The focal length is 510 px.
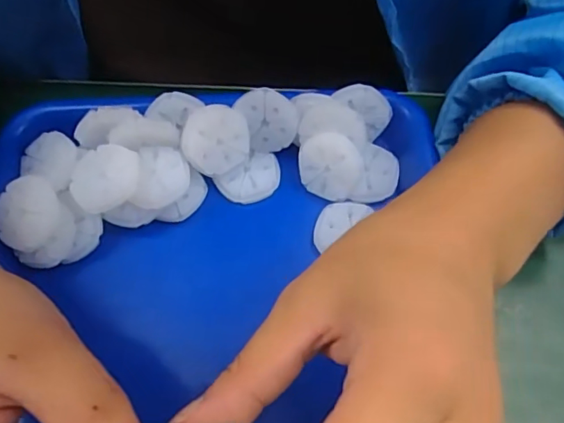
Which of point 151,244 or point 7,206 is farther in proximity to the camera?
point 151,244

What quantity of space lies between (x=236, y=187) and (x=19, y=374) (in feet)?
0.530

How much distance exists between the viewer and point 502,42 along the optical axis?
0.819ft

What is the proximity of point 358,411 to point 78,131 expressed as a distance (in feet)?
0.724

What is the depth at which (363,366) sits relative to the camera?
0.473 ft

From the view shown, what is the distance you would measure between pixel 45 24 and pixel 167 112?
9.5cm

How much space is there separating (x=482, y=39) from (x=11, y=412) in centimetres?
32.4

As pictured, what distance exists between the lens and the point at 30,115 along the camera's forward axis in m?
0.296

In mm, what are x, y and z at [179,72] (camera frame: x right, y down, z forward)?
(-69, -95, 347)

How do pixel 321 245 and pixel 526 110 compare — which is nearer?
pixel 526 110

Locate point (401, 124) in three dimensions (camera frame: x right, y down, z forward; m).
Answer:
(0.070, -0.050, 0.298)

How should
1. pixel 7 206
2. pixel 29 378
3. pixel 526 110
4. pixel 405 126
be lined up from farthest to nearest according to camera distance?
1. pixel 405 126
2. pixel 7 206
3. pixel 526 110
4. pixel 29 378

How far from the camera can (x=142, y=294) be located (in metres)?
0.308

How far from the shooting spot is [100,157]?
27.6 centimetres

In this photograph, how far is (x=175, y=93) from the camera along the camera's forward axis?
29.2 cm

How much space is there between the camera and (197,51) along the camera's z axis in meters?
0.347

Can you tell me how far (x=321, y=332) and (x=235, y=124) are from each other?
14.7 cm

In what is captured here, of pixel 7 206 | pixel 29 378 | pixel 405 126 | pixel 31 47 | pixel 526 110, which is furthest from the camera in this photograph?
pixel 31 47

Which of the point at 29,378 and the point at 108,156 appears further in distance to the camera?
the point at 108,156

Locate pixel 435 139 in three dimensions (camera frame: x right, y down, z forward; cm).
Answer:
(8.6, -4.0, 28.5)

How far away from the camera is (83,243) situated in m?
0.275

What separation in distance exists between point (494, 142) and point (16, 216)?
238mm

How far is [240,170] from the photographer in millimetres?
299
